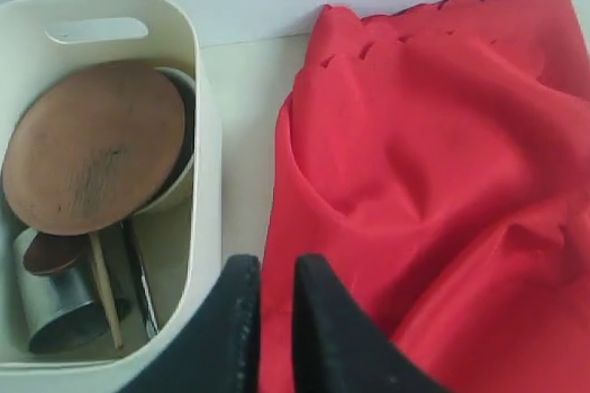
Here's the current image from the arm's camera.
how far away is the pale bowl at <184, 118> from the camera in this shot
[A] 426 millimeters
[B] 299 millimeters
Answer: [A]
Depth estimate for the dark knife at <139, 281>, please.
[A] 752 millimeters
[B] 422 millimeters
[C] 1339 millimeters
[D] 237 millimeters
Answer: [B]
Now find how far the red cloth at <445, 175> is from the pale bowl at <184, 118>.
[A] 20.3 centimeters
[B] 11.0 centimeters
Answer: [A]
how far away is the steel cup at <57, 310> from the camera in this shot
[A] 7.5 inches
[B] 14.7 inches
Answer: [B]
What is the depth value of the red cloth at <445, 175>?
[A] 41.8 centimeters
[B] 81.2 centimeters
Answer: [A]
